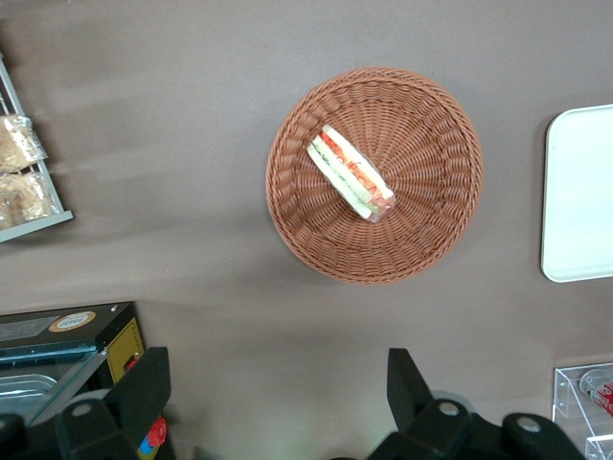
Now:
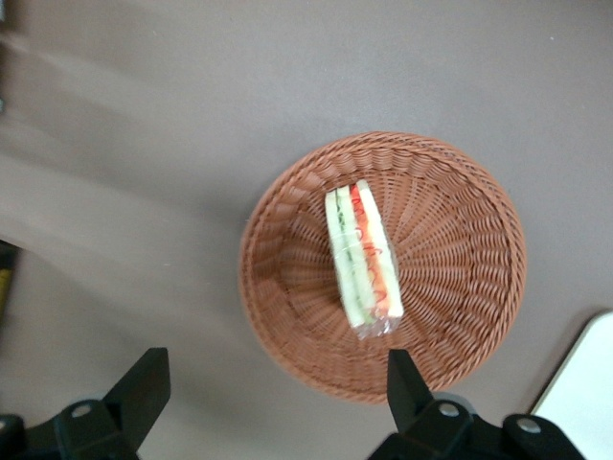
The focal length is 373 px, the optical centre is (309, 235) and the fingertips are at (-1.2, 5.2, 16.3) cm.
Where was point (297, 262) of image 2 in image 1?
[314, 206]
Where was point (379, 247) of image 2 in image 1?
[358, 161]
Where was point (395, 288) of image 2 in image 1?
[380, 180]
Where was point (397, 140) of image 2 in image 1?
[330, 85]
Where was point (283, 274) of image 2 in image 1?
[310, 220]
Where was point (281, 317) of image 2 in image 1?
[325, 249]
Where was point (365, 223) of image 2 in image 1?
[341, 151]
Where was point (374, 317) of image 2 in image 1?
[375, 205]
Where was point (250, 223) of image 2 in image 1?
[268, 196]
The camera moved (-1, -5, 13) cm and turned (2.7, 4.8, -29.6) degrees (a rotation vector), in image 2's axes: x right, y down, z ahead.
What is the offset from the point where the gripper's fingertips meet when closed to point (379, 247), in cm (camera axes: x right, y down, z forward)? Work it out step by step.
Same point in image 1: (358, 161)
Lens distortion: small
Corrected for the turn = (358, 161) rotated by (-2.7, -4.8, 29.6) degrees = (353, 204)
Shift in y = 204 − 247 = -43 px
Pixels from centre = 204 − 235 = -31 px
Depth = (focal length × move down − pixels from centre × move ahead) ÷ shift = (373 × (-5) − (-31) × 13) ÷ (-43) = (-1865 − (-403)) ÷ (-43) = -1462 ÷ (-43) = 34.0 cm
Right of the camera = (x − centre x) × depth ÷ focal length = (379 − 309) × 34.0 ÷ 373 = 6.4 cm
Down from the camera = (y − centre y) × depth ÷ focal length = (247 − 235) × 34.0 ÷ 373 = 1.1 cm
From the fingertips = (right, down, depth) − fingertips = (6.4, 1.1, 34.0) − (-1.2, 5.2, 16.3) = (7.6, -4.1, 17.7) cm
Would the fingertips close on that exact spot? no
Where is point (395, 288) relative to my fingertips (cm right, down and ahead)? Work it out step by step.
Same point in image 1: (380, 180)
Lens distortion: small
Corrected for the turn = (380, 180) rotated by (-2.7, -4.8, 29.6) degrees = (362, 231)
Shift in y = 231 − 288 = -57 px
Pixels from centre = 231 − 235 = -4 px
Depth = (focal length × move down − pixels from centre × move ahead) ÷ shift = (373 × (-5) − (-4) × 13) ÷ (-57) = (-1865 − (-52)) ÷ (-57) = -1813 ÷ (-57) = 31.8 cm
Right of the camera = (x − centre x) × depth ÷ focal length = (395 − 309) × 31.8 ÷ 373 = 7.3 cm
Down from the camera = (y − centre y) × depth ÷ focal length = (288 − 235) × 31.8 ÷ 373 = 4.5 cm
From the fingertips = (right, down, depth) − fingertips = (7.3, 4.5, 31.8) − (-1.2, 5.2, 16.3) = (8.5, -0.7, 15.5) cm
Would the fingertips close on that exact spot? no
